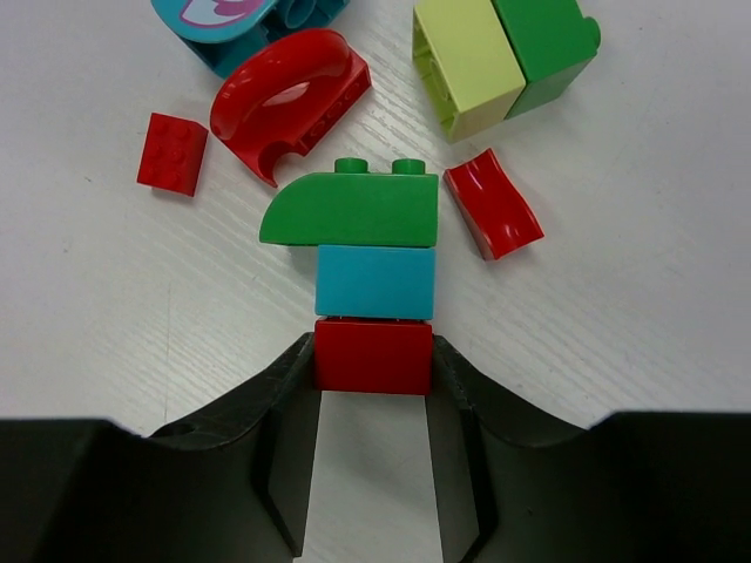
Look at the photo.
**Question:** Would a ruler show the green lego at (350, 205) as wider than 13 mm? (Y/N)
**Answer:** Y

**Question:** Would a ruler show the red lego at (176, 141) as wider than 7 mm? (Y/N)
**Answer:** Y

**Question:** dist the green lego at (350, 205) to the red lego at (176, 141) in millimeters?
**Answer:** 69 mm

**Question:** Estimate the physical length of the green lego at (350, 205) from the picture. Answer in millimeters.
**Answer:** 43 mm

**Question:** What's the depth to the green lego at (350, 205) in millimeters?
**Answer:** 121 mm

**Question:** Give me the range from the camera to the red lego at (176, 141). Answer in millimeters.
**Answer:** 149 mm

